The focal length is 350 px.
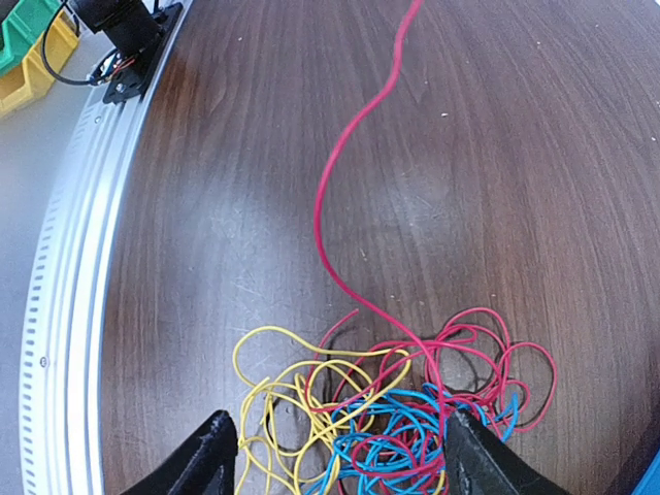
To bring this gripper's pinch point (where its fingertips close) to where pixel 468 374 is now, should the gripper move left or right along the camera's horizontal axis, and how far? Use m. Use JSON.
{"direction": "right", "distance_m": 0.076}

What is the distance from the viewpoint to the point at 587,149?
21.8 cm

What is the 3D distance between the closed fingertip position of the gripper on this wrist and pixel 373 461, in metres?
0.097

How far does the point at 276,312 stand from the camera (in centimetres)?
21.8

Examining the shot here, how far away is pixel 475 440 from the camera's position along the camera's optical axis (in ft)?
0.235

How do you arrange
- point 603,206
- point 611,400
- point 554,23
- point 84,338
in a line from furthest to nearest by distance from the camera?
1. point 554,23
2. point 84,338
3. point 603,206
4. point 611,400

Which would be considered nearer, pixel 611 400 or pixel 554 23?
pixel 611 400

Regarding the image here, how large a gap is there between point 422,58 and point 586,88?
0.513ft

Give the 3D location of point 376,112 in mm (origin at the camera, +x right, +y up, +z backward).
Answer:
(33, 104, -261)

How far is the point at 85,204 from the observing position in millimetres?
290

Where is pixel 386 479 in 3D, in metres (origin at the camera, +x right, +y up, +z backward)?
(0.029, -0.131, -0.165)

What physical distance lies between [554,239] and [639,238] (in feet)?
0.254

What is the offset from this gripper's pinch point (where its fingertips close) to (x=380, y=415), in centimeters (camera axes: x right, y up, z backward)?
(2.4, -4.2, -9.0)

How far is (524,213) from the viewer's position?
21.1 centimetres

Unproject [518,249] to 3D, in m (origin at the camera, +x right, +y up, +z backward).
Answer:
(0.118, -0.002, -0.204)

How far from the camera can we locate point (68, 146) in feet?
1.094

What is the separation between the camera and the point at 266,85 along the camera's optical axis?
296 mm

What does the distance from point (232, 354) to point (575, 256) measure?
0.773ft

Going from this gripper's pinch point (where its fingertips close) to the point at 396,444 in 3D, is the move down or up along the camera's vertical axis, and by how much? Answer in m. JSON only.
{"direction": "down", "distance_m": 0.052}

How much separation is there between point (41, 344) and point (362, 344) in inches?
11.83

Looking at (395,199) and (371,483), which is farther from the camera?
(395,199)

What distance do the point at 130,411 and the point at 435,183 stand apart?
0.277 m

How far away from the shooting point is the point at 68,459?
199mm

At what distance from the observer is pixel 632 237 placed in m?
0.188

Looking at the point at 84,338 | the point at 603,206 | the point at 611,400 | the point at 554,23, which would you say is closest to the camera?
the point at 611,400

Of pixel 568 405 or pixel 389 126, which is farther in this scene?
pixel 389 126

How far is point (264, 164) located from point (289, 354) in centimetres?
14.2
